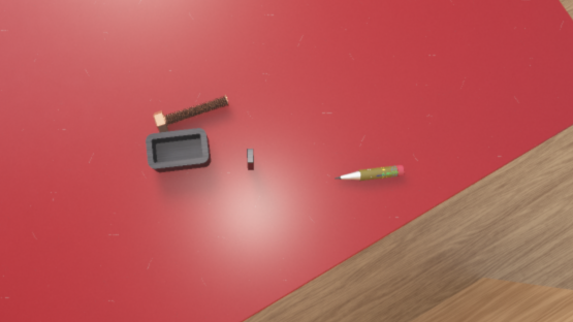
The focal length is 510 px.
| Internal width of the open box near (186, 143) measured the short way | 3 centimeters |
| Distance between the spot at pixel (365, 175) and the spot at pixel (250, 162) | 15 centimeters |
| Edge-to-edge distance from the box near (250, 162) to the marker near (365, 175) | 10 centimeters |
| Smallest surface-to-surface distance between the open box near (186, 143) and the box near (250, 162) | 5 centimeters |
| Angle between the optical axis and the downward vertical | 10 deg |
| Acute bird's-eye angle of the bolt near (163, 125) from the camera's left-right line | 19 deg |
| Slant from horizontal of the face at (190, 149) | 0 deg |
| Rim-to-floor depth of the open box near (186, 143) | 3 centimeters |
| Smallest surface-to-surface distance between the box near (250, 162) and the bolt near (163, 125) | 7 centimeters |
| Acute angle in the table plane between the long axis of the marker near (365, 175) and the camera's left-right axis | 7 deg |
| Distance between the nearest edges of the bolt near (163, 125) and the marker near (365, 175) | 16 centimeters |
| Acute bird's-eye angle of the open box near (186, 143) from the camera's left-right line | 7 deg |
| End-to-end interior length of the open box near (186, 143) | 6 centimeters |
